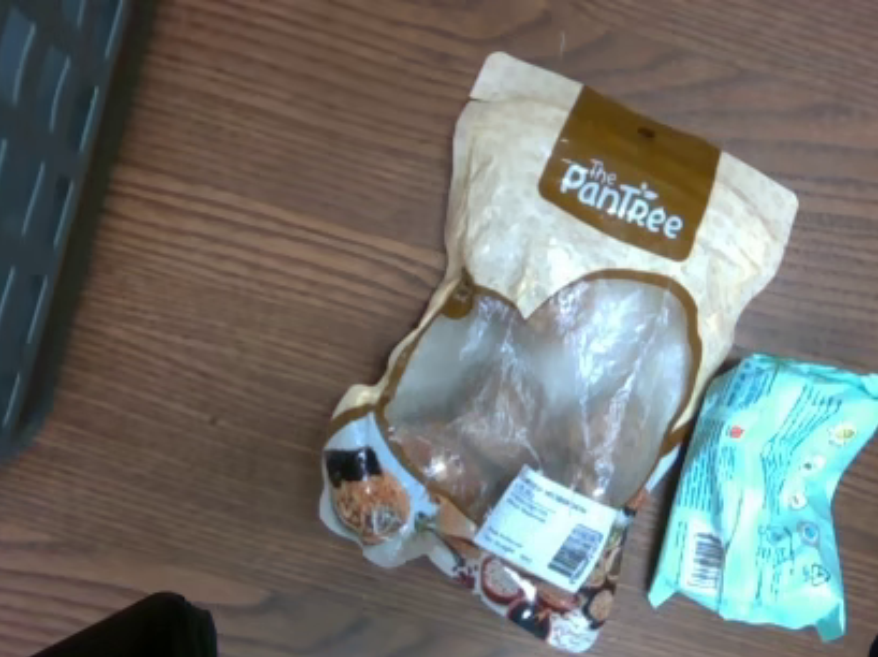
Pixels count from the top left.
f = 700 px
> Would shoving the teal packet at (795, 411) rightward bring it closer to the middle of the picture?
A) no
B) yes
A
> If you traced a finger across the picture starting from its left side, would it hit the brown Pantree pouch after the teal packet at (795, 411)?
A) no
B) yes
A
